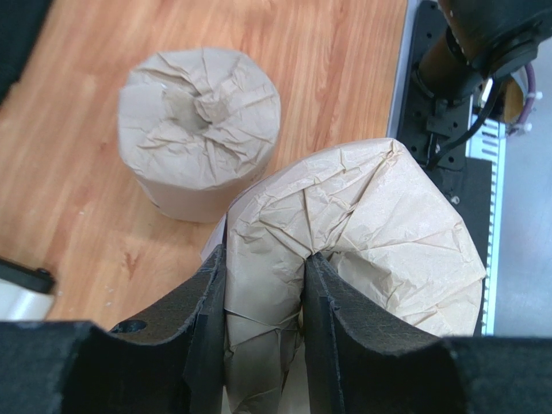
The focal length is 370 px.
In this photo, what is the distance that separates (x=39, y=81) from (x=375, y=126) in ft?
1.07

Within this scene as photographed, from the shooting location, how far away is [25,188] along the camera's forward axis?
31.8 centimetres

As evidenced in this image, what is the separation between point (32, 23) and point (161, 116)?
9.06 inches

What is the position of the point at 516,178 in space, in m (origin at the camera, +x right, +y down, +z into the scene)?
(0.250, -0.029, 0.388)

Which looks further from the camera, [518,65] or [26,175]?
[26,175]

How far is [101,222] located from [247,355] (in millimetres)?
248

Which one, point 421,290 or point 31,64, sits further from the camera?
point 31,64

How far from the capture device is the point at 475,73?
0.34 meters

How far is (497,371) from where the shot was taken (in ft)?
0.11

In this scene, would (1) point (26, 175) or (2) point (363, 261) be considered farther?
(1) point (26, 175)

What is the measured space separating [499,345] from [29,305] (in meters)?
0.32

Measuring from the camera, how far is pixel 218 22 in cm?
38.8

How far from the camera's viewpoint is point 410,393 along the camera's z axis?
0.147ft

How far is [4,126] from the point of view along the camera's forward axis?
329 millimetres

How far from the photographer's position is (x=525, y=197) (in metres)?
0.38

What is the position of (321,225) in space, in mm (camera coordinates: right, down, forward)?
(15, 6, 124)

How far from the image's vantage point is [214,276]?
4.32 inches

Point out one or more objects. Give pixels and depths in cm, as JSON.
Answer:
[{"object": "held roll", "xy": [364, 224], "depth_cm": 12.7}]
